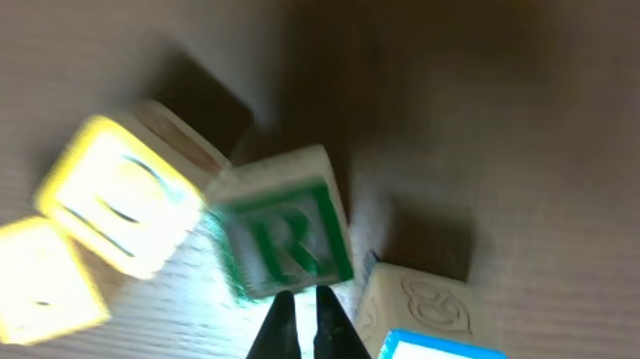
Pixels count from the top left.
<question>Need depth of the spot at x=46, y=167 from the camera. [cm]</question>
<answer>12.4 cm.</answer>
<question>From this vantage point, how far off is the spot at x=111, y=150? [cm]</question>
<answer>9.3 cm.</answer>
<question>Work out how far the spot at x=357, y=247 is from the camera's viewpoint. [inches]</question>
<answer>5.2 in.</answer>
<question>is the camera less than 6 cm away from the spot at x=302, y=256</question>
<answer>No.</answer>
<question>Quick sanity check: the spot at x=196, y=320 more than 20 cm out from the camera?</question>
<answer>No.</answer>
